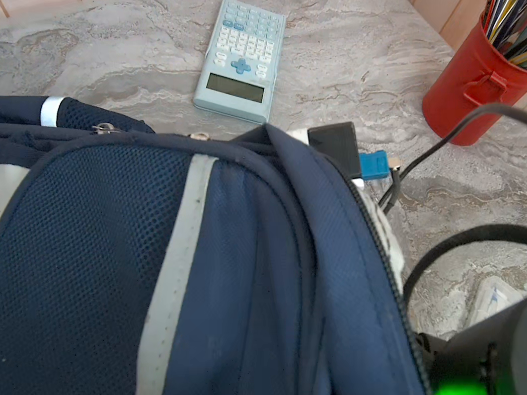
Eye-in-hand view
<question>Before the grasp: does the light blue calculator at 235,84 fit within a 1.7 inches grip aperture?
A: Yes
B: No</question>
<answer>B</answer>
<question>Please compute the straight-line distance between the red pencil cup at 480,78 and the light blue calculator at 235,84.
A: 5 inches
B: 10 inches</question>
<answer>B</answer>
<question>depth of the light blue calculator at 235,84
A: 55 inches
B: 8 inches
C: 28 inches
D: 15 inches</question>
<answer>D</answer>
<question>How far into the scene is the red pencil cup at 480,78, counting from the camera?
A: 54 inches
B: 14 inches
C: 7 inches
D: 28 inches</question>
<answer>B</answer>
